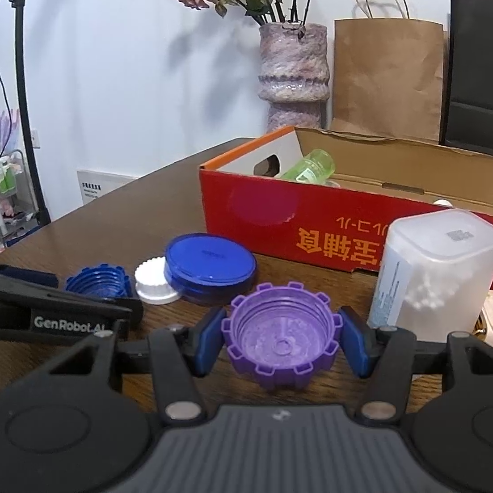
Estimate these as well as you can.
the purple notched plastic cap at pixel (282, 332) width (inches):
1.8
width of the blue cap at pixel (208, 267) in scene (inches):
2.5
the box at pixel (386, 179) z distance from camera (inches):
17.0
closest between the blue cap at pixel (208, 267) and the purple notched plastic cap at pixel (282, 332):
purple notched plastic cap
